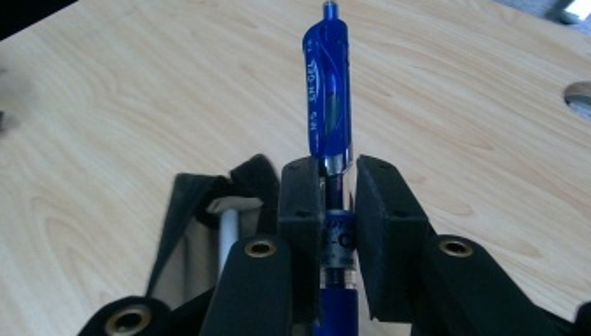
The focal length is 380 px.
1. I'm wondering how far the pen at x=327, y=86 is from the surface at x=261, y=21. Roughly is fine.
Looks like 36 centimetres.
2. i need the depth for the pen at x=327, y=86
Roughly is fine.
Around 11 centimetres.
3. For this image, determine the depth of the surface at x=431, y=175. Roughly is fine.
The surface at x=431, y=175 sits about 30 centimetres away.
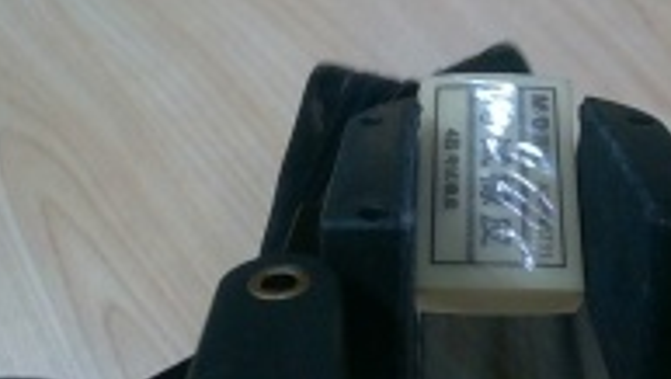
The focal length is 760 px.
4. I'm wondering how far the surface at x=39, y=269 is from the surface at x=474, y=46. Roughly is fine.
Looks like 17 centimetres.
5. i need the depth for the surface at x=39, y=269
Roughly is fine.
Around 26 centimetres.
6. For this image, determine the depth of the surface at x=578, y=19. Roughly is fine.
The surface at x=578, y=19 sits about 29 centimetres away.
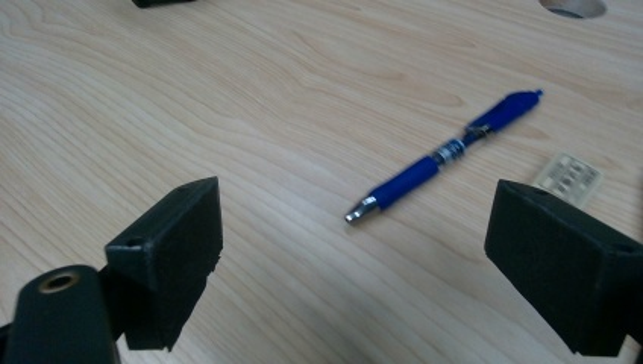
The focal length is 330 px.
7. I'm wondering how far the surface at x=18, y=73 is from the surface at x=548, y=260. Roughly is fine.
Looks like 33 centimetres.
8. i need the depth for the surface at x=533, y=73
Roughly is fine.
Around 22 centimetres.
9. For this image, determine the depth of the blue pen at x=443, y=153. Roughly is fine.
The blue pen at x=443, y=153 sits about 17 centimetres away.
